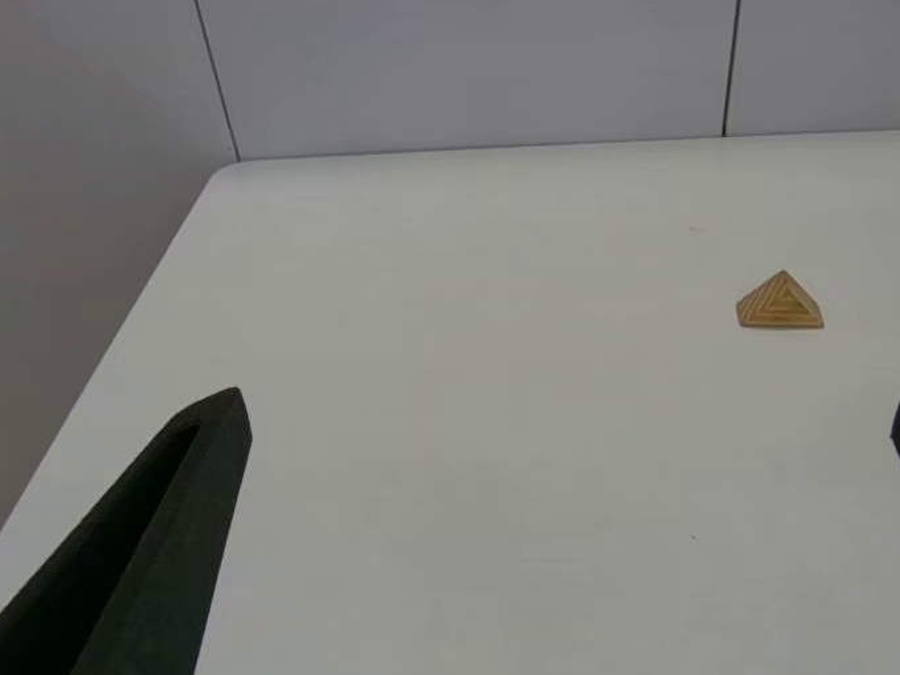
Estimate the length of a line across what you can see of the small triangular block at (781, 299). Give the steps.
Physical size: about 4.0 cm
Opposite edges: (742, 298), (812, 300)
Apparent size = sqrt((812 - 742)^2 + (300 - 298)^2) = 70 px
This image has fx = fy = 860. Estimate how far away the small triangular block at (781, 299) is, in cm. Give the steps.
Depth = focal length * physical size / apparent size = 860 * 4.0 / 70 = 49.1 cm
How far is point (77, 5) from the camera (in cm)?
62.4
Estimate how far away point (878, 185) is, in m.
0.626
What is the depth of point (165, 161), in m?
0.708
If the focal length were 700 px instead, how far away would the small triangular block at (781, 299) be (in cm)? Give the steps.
Depth = focal length * physical size / apparent size = 700 * 4.0 / 70 = 40.0 cm
